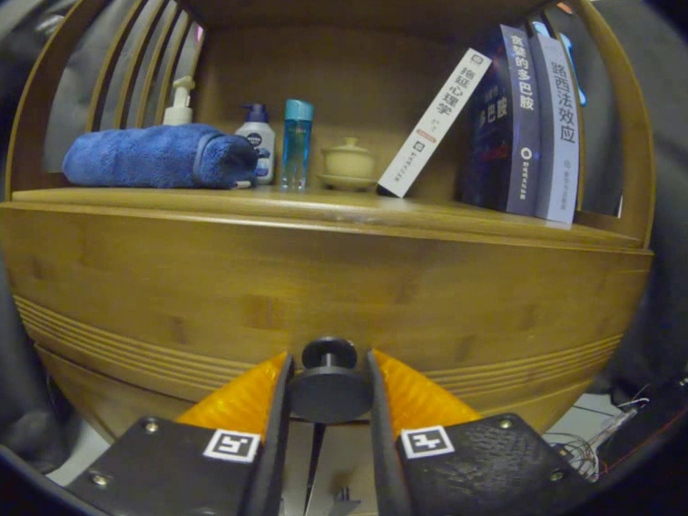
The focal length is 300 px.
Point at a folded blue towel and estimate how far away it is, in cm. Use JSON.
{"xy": [156, 156], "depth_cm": 19.3}
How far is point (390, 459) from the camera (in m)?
0.060
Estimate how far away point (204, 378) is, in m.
0.156
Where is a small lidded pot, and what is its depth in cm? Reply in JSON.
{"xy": [348, 163], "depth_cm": 38.3}
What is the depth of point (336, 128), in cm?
47.8
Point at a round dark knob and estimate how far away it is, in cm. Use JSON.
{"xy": [329, 386], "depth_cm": 10.9}
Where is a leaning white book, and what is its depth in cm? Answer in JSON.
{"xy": [436, 123], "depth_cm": 30.1}
